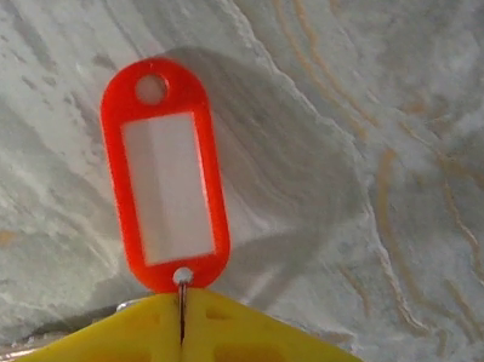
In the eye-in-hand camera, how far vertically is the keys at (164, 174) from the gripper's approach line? Up: 23 millimeters
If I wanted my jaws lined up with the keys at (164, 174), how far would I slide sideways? Left: 3 millimeters
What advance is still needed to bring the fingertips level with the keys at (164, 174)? 17 millimeters
